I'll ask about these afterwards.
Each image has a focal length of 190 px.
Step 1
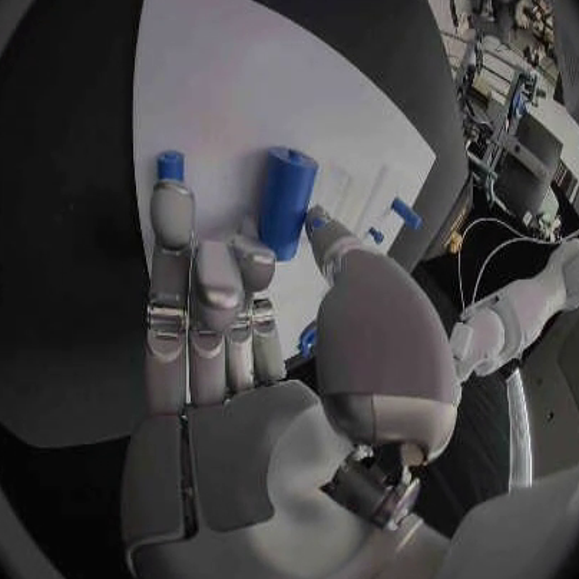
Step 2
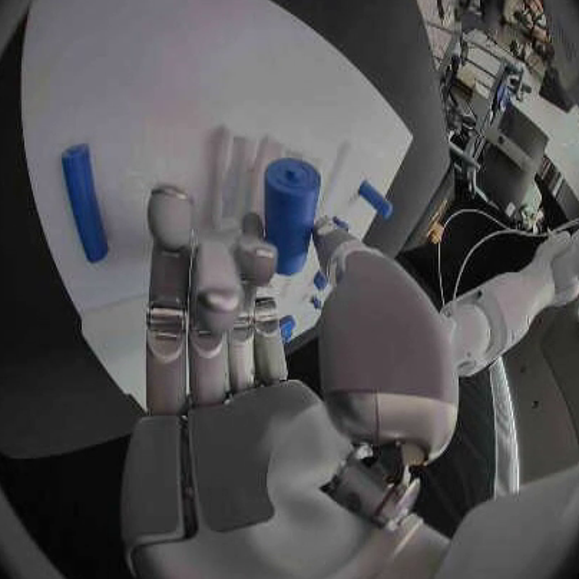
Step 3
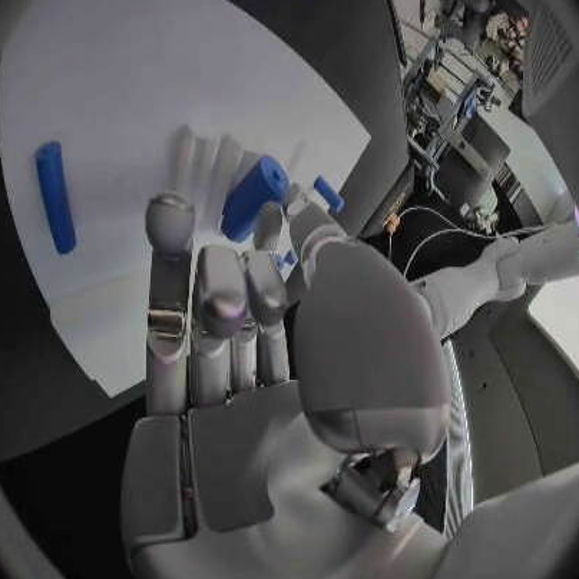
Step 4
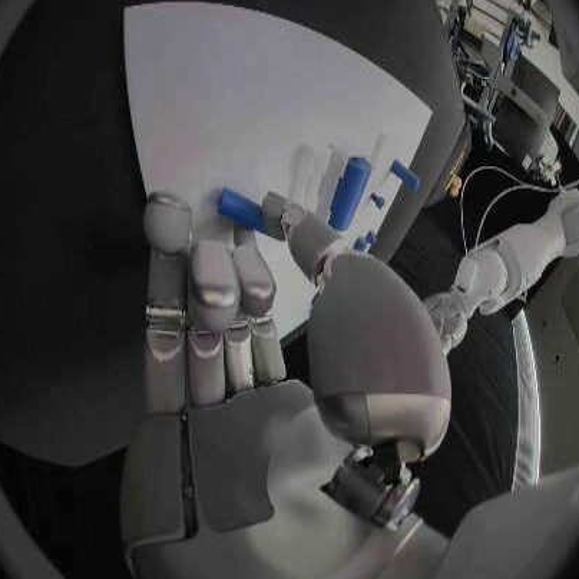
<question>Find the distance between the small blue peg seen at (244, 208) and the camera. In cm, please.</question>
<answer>11.7</answer>
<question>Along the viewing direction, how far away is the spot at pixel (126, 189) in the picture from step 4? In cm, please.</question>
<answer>7.7</answer>
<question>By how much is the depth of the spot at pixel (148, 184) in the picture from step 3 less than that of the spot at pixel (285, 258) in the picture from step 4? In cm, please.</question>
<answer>11.5</answer>
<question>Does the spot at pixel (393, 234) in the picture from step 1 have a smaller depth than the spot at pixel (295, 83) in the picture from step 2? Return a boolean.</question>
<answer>false</answer>
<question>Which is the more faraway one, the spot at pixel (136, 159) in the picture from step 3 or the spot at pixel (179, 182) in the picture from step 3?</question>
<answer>spot at pixel (179, 182) in the picture from step 3</answer>
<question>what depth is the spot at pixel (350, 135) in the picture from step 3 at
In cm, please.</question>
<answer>21.5</answer>
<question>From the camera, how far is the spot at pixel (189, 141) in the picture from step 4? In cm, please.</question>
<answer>8.2</answer>
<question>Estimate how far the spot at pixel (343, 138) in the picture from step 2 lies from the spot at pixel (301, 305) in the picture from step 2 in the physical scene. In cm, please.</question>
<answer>22.8</answer>
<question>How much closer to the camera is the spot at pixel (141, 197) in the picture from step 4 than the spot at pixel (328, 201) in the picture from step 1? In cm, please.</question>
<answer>8.0</answer>
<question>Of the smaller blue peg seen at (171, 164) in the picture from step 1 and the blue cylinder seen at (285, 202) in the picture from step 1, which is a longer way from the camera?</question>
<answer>blue cylinder</answer>
